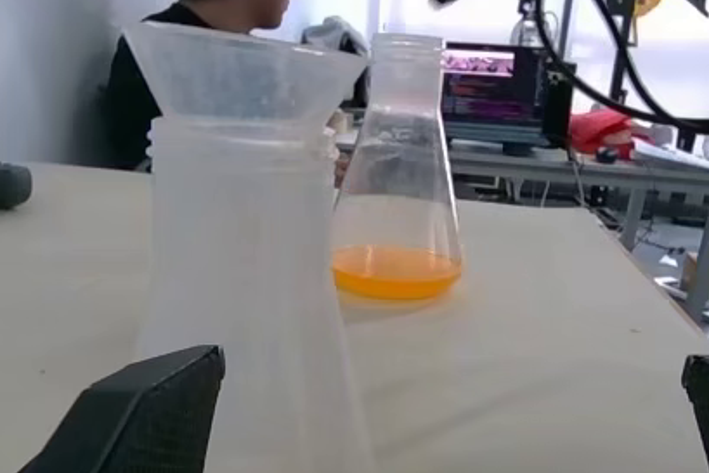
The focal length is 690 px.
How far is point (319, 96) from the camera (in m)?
0.153
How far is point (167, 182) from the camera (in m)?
0.153
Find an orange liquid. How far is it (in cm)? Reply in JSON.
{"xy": [397, 271], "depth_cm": 44.3}
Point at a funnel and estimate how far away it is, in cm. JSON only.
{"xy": [236, 71], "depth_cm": 14.4}
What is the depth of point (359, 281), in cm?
45.2
